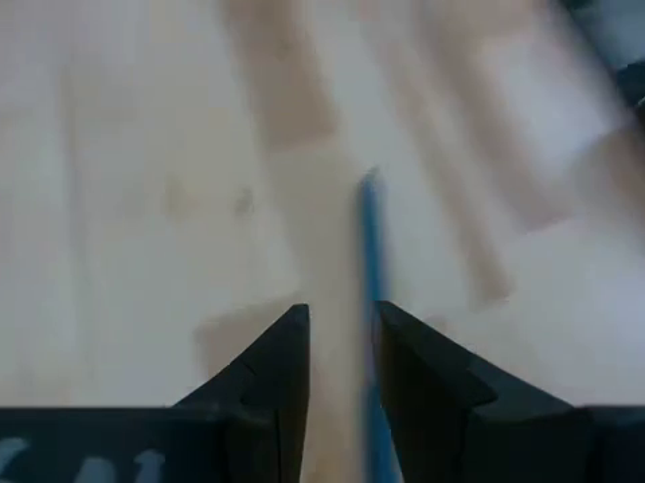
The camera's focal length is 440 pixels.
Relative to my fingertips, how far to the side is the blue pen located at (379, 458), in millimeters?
right 20 millimeters
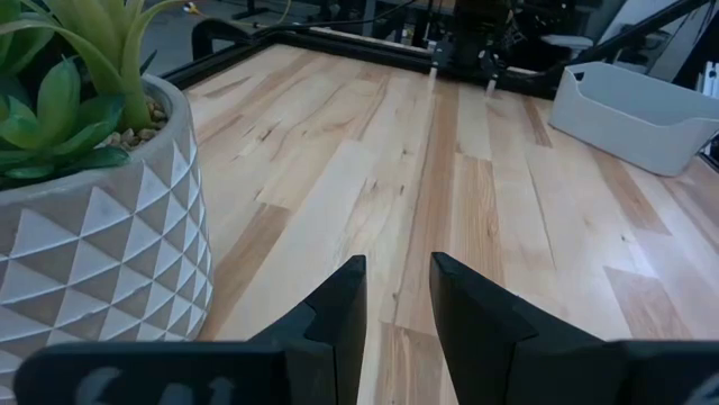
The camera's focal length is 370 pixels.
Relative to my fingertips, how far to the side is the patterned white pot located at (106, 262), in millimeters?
left 102 millimeters
